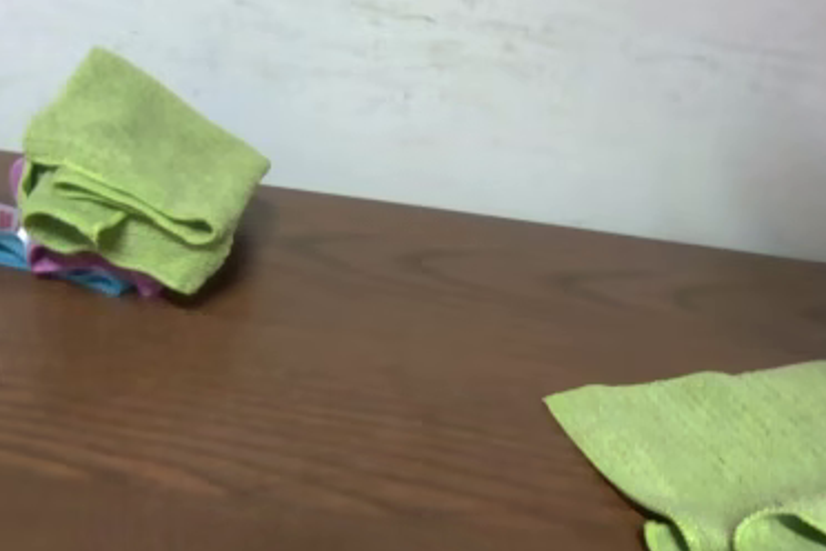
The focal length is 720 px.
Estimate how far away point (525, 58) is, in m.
0.566
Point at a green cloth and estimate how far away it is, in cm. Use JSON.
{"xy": [140, 181], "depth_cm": 40.6}
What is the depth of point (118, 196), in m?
0.393
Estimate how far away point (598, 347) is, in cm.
46.8
